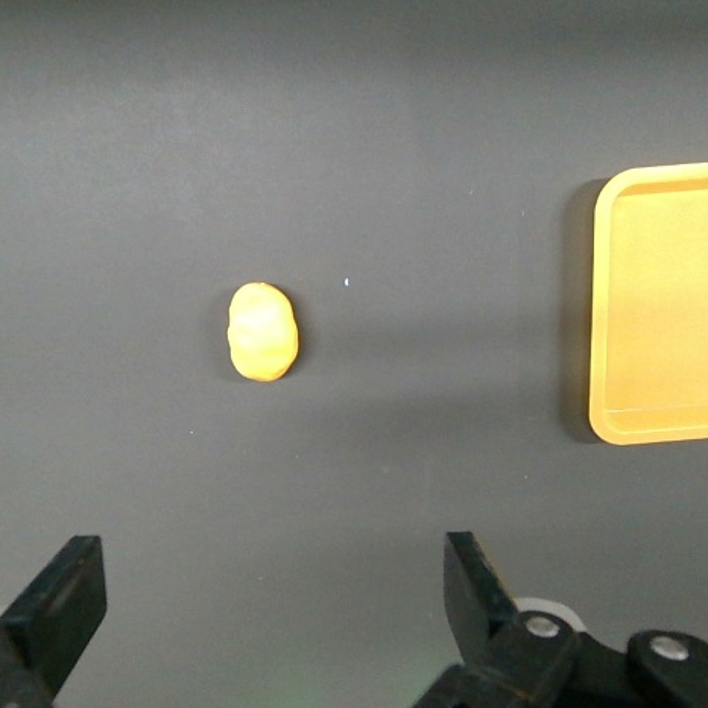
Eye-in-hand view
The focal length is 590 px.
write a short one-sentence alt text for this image a robot gripper over a grey surface with a lumpy yellow object and a yellow tray.
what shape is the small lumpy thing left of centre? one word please oval
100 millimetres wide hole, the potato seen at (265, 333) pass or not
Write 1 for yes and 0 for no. 1
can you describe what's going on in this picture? a small, lumpy yellow object sits on a plain grey surface, with a shallow yellow tray partly in view on the right. the black fingers of a gripper poke in at the bottom, and they aren't holding anything that can be seen.
